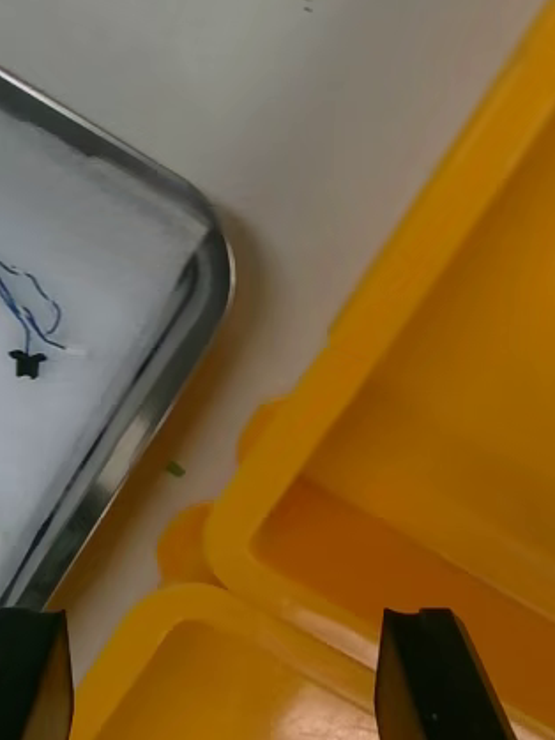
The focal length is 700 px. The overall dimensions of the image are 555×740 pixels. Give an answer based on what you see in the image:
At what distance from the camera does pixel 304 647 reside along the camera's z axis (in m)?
0.246

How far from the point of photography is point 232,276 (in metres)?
0.236

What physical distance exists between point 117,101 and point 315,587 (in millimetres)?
186

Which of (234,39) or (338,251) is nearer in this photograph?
(234,39)

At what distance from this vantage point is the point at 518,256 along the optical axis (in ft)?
0.866

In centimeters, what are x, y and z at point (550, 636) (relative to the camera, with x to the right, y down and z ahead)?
(11.1, 10.8, 30.6)

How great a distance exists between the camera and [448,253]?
0.197 m

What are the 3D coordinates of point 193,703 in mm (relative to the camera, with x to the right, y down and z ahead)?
(-39, 154, 338)

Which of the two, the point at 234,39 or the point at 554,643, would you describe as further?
the point at 554,643

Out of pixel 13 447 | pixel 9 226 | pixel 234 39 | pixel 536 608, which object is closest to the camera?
pixel 234 39

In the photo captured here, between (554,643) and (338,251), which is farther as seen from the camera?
(554,643)

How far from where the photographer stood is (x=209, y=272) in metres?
0.234

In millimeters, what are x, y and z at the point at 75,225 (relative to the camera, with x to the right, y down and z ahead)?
(-78, -56, 259)

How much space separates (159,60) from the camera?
0.242 m

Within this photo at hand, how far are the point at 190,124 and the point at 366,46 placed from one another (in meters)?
0.069

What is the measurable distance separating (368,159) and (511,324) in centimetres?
8.4

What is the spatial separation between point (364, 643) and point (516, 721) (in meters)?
0.060

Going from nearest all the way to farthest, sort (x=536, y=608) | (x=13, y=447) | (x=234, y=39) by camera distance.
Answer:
(x=234, y=39) < (x=13, y=447) < (x=536, y=608)

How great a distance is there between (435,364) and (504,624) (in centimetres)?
10.8

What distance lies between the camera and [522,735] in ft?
0.841

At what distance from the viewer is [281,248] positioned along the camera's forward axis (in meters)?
0.266

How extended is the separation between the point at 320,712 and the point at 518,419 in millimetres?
164

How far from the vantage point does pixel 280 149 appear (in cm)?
25.2
